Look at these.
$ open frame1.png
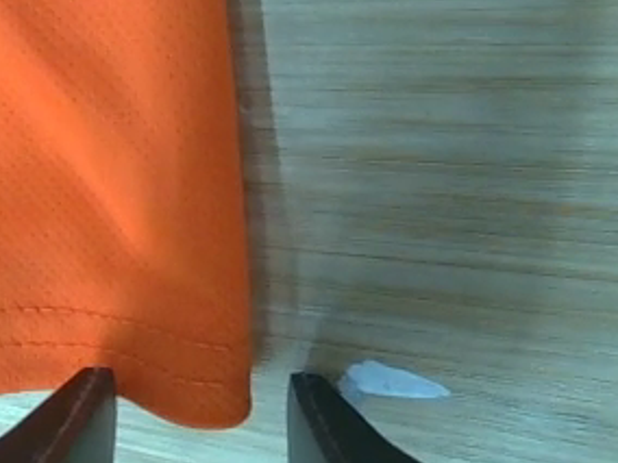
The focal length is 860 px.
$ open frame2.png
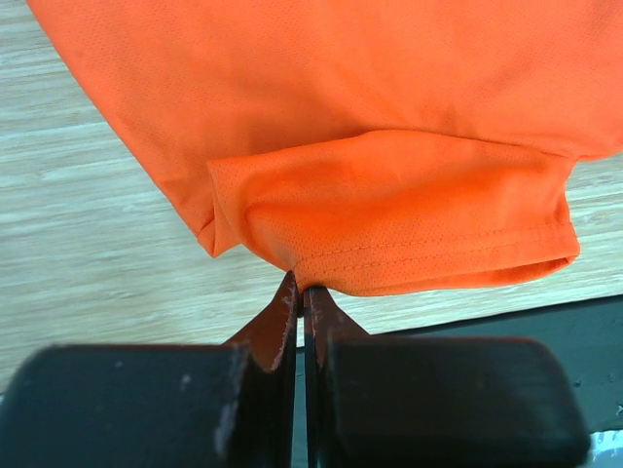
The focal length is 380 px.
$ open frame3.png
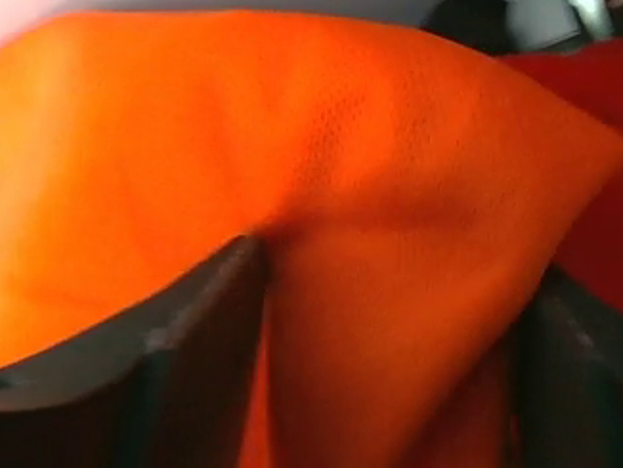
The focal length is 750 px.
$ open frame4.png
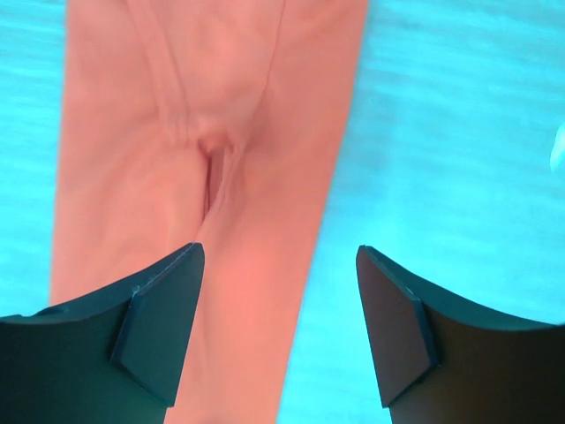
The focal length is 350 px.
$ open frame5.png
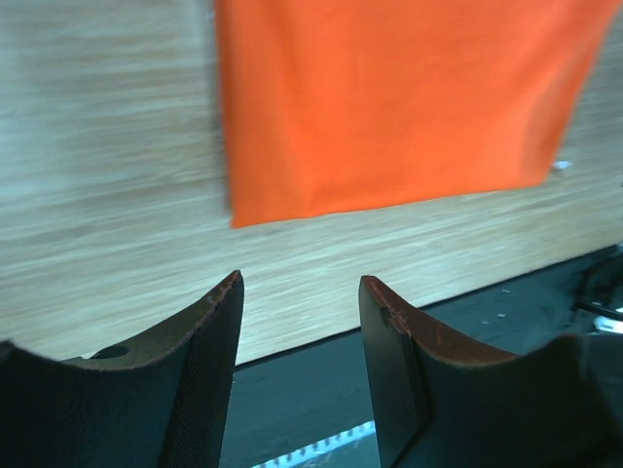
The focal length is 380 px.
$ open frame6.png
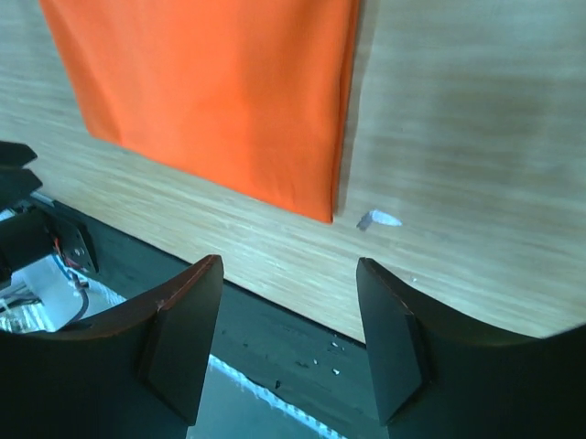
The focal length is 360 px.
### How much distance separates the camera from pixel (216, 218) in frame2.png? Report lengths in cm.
~17.6 centimeters

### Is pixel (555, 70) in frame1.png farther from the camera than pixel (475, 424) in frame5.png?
yes

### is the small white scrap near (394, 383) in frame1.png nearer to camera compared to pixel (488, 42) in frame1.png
no

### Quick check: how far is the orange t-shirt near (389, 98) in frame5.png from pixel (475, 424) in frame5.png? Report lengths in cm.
~16.1 centimeters

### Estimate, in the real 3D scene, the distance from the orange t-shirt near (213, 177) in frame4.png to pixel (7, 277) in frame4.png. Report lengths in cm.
~19.4 centimeters

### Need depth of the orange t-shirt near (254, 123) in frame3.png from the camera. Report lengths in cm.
~14.8 centimeters

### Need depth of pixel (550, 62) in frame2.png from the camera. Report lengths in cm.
~17.0 centimeters

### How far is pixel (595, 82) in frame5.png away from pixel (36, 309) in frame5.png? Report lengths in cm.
~35.5 centimeters

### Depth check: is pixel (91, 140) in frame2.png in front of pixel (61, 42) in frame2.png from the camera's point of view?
no

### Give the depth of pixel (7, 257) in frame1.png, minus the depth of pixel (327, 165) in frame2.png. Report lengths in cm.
-3.0 centimeters

